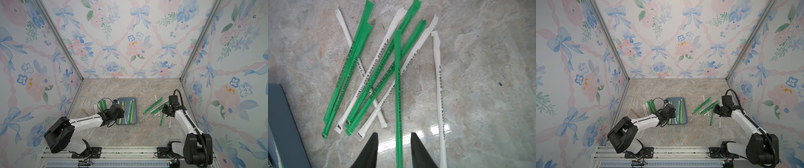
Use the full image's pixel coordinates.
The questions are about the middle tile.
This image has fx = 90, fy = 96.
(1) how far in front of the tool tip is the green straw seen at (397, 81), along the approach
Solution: I'd say 3.1 inches.
